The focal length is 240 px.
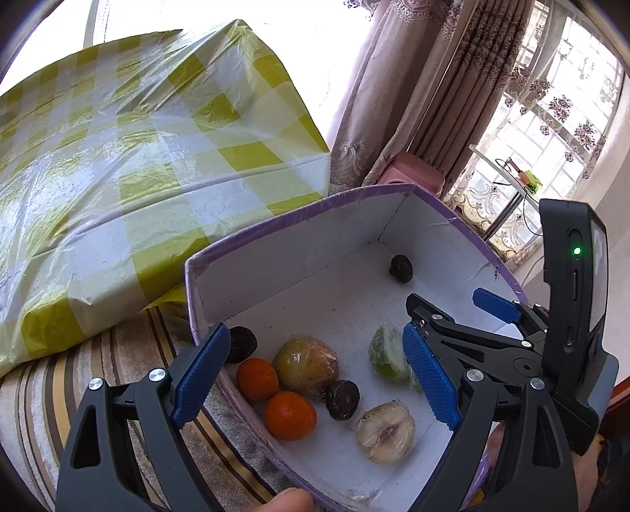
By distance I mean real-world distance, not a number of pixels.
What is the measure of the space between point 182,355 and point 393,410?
190mm

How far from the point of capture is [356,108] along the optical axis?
85.5 centimetres

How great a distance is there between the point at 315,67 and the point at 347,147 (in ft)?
1.29

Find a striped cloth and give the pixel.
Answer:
[98, 354]

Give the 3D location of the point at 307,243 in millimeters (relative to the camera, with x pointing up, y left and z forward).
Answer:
(18, 9, 236)

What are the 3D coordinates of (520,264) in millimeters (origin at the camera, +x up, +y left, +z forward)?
(-25, -1434, 1260)

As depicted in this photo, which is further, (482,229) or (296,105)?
(482,229)

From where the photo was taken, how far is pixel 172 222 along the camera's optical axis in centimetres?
15.5

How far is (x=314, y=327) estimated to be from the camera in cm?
25.4

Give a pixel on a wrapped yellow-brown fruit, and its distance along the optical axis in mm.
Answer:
(305, 364), 197 mm

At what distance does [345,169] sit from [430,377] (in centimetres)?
110.7

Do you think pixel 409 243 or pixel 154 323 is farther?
pixel 409 243

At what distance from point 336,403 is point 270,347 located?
0.279ft

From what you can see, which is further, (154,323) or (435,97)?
(435,97)

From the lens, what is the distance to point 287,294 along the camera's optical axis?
271mm

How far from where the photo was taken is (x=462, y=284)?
300 millimetres

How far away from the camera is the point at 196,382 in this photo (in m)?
0.07

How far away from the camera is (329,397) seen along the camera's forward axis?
186mm

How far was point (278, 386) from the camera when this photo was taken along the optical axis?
0.623ft
